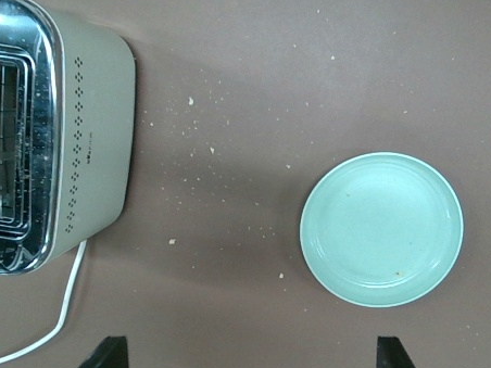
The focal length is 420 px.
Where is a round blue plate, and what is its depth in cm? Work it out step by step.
Position in the image: (381, 218)
Endpoints: (300, 230), (463, 230)
Size in the image = 463 - 300 = 163 px
True size ~ 20.1 cm
Depth = focal length * true size / size in the image = 420 * 20.1 / 163 = 51.8 cm
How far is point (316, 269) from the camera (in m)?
0.535
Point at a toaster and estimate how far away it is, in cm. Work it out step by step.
Position in the image: (32, 83)
Endpoints: (32, 0), (32, 269)
Size in the image = 269 - 0 = 269 px
True size ~ 23.2 cm
Depth = focal length * true size / size in the image = 420 * 23.2 / 269 = 36.2 cm
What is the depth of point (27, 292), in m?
0.585
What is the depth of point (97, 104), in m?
0.419
